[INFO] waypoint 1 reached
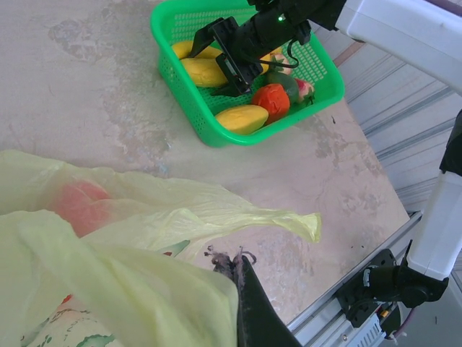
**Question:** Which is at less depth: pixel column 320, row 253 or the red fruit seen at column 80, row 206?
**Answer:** The red fruit seen at column 80, row 206, I think.

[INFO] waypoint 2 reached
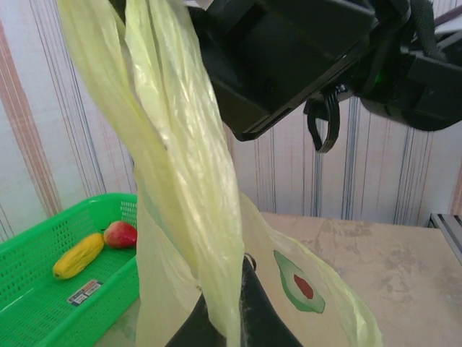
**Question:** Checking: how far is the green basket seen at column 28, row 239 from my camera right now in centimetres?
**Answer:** It's about 50.6 cm away.

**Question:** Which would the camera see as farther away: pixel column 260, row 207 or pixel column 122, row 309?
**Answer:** Pixel column 260, row 207, I'd say.

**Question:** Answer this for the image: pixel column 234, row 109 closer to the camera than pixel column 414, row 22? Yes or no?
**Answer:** Yes.

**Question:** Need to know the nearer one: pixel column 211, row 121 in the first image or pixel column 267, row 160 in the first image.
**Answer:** Pixel column 211, row 121 in the first image is nearer.

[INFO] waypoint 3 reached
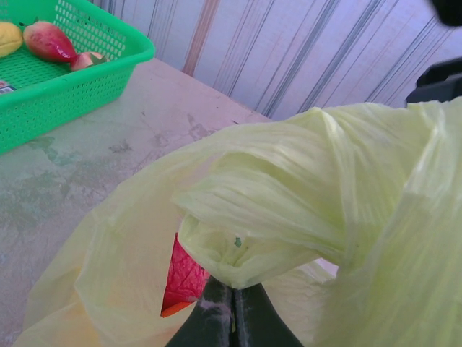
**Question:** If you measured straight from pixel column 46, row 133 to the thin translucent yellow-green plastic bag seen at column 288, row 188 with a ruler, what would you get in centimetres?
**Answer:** Roughly 36.5 cm.

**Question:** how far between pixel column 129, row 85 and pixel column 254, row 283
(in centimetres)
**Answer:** 50.9 cm or so.

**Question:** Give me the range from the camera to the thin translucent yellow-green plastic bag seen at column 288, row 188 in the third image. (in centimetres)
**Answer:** Its depth is about 9.6 cm.

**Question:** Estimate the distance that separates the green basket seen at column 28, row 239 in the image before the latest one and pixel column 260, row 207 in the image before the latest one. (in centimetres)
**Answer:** Best guess: 52.3 cm.

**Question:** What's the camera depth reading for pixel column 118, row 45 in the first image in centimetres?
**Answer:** 48.1 cm or so.

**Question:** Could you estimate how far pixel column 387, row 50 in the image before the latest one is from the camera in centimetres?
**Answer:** That's 17.7 cm.

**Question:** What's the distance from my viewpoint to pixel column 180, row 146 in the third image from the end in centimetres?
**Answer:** The camera is 46.8 cm from pixel column 180, row 146 in the third image from the end.

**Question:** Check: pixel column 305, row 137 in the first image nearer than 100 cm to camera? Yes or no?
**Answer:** Yes.

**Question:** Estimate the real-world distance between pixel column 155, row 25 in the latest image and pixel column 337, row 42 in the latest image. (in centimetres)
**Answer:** It's about 41.4 cm.

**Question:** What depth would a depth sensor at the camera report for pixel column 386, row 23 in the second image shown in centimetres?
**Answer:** Approximately 12.2 cm.

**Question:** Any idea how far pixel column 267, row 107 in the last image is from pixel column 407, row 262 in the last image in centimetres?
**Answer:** It's about 64.2 cm.

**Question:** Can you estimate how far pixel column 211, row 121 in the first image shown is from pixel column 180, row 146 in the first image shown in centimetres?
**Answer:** Straight line: 9.5 cm.

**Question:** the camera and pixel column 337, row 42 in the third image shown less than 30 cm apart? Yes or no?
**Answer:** No.

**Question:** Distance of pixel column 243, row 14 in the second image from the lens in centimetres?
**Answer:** Looks like 12.2 cm.

